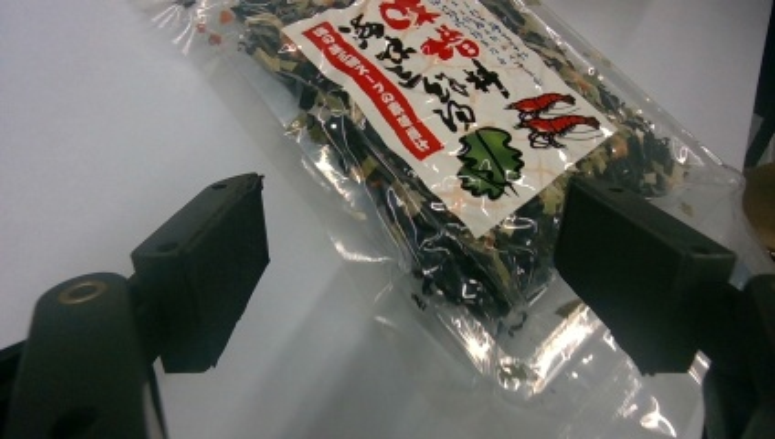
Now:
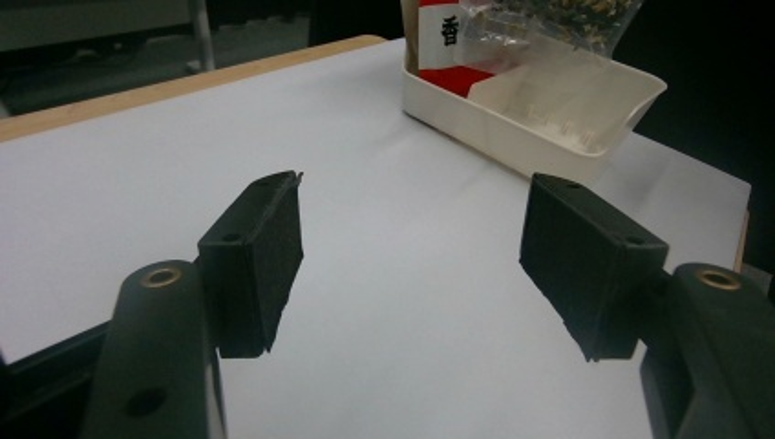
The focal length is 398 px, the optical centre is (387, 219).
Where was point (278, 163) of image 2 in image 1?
out of view
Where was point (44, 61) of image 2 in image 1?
out of view
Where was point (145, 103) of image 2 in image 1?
out of view
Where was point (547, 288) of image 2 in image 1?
on the gripper
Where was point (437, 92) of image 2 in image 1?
out of view
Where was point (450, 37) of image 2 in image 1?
out of view
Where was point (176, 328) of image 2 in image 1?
on the gripper
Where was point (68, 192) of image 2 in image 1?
out of view
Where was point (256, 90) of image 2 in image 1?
out of view
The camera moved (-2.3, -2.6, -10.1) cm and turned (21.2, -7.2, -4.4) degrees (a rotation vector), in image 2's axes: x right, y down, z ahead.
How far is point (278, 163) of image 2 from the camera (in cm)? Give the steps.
Match in image 1: out of view, so can't triangulate
Estimated depth ≈ 35.3 cm
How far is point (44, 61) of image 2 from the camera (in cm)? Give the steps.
Match in image 1: out of view, so can't triangulate
Estimated depth ≈ 172.7 cm
